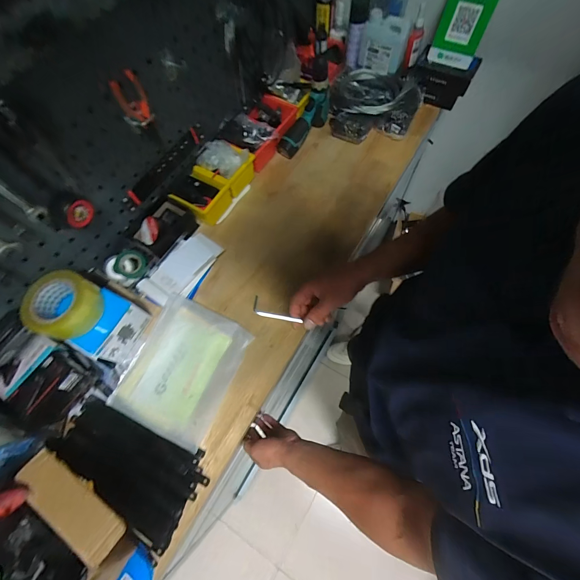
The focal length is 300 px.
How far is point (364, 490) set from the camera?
40.1 centimetres

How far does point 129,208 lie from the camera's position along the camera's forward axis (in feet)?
2.202

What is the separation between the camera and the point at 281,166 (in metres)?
0.823

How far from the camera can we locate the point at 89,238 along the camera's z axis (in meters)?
0.630

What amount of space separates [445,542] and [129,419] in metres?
0.550

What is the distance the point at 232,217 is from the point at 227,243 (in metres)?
0.066

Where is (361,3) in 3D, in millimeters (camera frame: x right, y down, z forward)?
(182, -724, 767)

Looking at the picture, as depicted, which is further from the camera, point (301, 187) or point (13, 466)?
point (301, 187)

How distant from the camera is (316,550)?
3.952 ft

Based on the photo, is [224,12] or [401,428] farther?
[224,12]

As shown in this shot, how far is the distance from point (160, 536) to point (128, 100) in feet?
2.510

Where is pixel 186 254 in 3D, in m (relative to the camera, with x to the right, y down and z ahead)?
(-0.239, -0.082, 0.698)

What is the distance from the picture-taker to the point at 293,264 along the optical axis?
0.788 meters

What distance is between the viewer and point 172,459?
564mm

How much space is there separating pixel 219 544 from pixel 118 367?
3.245ft

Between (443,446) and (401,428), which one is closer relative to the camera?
(443,446)

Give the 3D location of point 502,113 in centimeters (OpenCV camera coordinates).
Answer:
(68.0, -56.3, 96.7)

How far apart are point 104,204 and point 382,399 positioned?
0.627m

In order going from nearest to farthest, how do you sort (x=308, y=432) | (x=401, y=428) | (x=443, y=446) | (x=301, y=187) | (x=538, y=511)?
(x=538, y=511), (x=443, y=446), (x=401, y=428), (x=301, y=187), (x=308, y=432)

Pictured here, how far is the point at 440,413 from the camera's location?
26.9cm

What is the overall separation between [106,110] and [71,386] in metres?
0.506

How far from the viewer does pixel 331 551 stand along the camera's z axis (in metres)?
1.205

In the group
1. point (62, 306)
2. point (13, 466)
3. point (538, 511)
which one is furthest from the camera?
point (62, 306)
